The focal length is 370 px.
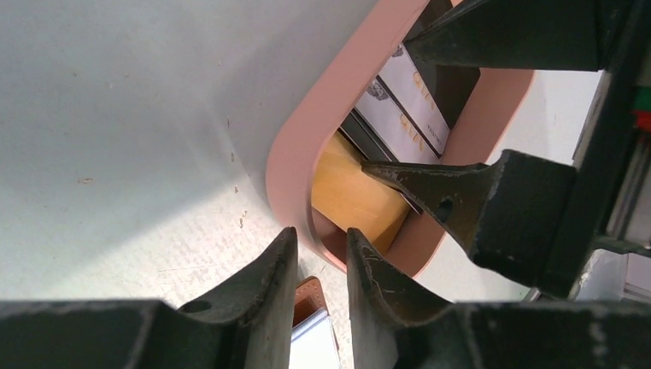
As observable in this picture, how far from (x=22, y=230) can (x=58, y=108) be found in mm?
43

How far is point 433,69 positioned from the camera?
8.43 inches

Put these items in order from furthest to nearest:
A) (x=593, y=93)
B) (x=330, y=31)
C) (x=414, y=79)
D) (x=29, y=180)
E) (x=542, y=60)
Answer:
(x=593, y=93), (x=414, y=79), (x=330, y=31), (x=542, y=60), (x=29, y=180)

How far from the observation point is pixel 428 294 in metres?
0.081

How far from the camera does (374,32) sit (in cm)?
15.8

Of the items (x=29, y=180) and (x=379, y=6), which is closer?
(x=29, y=180)

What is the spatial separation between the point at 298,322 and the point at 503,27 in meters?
0.162

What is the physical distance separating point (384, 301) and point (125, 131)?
0.378 ft

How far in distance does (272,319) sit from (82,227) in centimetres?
9.7

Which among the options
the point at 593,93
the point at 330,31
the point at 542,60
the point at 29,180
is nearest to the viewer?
the point at 29,180

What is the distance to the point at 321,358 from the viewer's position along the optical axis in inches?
8.13

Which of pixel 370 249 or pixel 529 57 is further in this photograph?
pixel 529 57

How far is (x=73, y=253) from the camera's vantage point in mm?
134

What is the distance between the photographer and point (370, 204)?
192 millimetres

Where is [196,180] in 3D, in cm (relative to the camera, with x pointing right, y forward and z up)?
(-5.5, 15.6, 0.2)

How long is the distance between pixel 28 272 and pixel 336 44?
0.525ft

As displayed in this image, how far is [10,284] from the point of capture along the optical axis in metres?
0.124

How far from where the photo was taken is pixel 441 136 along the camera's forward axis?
0.733ft

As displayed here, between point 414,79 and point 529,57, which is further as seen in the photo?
point 414,79

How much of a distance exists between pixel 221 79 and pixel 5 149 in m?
0.078

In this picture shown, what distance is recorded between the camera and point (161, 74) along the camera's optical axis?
0.140 m

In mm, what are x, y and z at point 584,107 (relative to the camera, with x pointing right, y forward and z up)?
(279, 395, 83)

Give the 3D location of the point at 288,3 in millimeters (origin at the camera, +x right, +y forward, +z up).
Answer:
(-17, 166, 81)
